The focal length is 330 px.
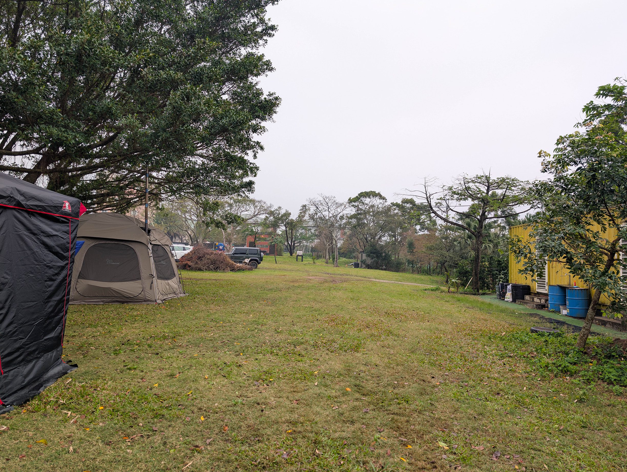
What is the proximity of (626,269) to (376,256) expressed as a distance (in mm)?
26460

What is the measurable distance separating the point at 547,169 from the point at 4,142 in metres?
11.4

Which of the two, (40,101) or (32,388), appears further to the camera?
(40,101)

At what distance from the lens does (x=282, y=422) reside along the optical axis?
123 inches

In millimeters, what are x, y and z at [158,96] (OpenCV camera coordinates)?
(-4002, -3615, 8492)

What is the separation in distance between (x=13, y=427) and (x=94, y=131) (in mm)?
6358

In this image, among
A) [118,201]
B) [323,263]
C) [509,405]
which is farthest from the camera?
[323,263]

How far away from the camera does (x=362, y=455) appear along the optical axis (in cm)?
266

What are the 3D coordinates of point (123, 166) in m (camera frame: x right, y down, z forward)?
(-5.48, -2.01, 9.43)

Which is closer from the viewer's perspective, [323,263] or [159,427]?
[159,427]

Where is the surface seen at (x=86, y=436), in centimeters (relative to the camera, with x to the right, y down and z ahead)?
(-192, 170, 277)

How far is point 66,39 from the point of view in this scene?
6309mm

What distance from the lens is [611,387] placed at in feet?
12.7

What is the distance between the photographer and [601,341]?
5203 mm

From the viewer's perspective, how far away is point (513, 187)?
47.0 feet

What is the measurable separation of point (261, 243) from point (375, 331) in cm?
4371

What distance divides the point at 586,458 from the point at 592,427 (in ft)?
2.12

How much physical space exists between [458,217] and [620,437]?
50.4ft

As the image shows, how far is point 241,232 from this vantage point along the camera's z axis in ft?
148

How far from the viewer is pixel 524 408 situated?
3.50 metres

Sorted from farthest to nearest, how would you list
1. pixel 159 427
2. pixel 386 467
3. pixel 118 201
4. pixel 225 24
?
pixel 118 201
pixel 225 24
pixel 159 427
pixel 386 467

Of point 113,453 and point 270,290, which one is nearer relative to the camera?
point 113,453

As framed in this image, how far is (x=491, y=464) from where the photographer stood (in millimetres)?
2584
